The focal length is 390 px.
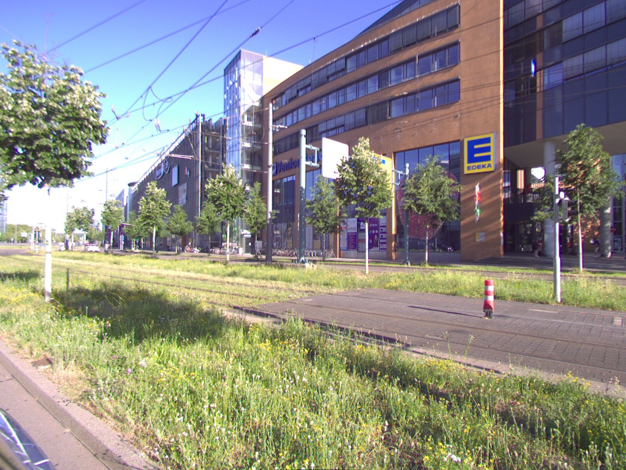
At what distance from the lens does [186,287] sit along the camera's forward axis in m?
15.3

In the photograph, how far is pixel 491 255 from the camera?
31.5 m

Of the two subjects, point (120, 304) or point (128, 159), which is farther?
point (128, 159)

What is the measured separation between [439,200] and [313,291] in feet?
57.0

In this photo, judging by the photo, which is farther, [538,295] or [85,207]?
[85,207]

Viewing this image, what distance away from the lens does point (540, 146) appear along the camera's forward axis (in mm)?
33480

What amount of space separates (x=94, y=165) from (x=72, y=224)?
184ft

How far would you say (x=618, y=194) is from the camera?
21.3 metres

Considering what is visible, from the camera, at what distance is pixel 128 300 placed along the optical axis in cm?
996

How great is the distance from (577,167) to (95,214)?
50.8m

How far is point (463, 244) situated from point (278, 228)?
1095 inches

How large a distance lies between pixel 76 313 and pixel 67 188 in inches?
112

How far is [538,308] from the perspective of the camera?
10004 millimetres

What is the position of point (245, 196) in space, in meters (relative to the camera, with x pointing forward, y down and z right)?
(25.55, -2.45, -4.42)

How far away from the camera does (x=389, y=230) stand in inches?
1508

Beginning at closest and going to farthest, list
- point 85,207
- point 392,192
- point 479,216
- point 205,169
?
point 392,192 → point 479,216 → point 85,207 → point 205,169

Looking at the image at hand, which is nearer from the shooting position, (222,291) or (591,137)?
(222,291)

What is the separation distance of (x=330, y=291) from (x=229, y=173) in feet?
47.2

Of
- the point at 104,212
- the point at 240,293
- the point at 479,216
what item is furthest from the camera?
the point at 104,212

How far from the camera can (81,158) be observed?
8455 mm

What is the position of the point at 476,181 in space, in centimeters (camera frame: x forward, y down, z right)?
(3237, -430, 1371)

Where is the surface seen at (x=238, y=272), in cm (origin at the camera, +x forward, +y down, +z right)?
(2162, 201, -410)

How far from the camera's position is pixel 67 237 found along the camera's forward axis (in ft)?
218
